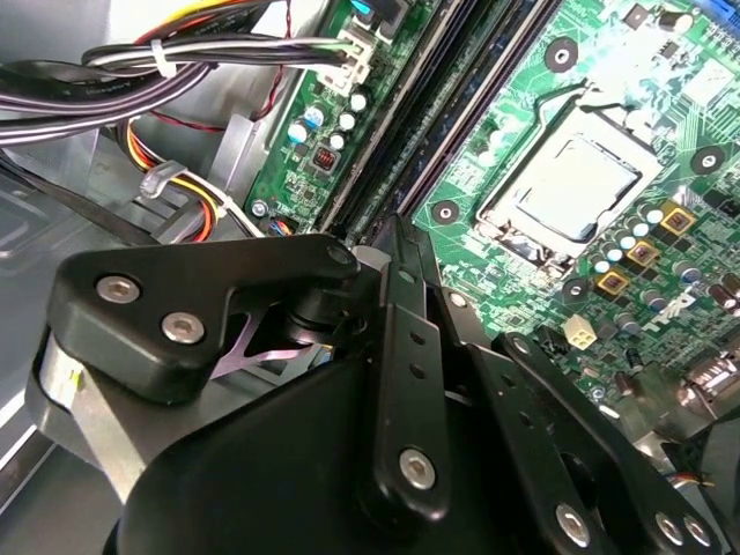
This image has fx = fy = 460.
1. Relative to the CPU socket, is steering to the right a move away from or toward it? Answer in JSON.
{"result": "toward"}
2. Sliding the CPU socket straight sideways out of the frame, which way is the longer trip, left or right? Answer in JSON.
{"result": "left"}
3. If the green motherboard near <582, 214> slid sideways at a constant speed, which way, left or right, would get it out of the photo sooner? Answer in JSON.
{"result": "right"}
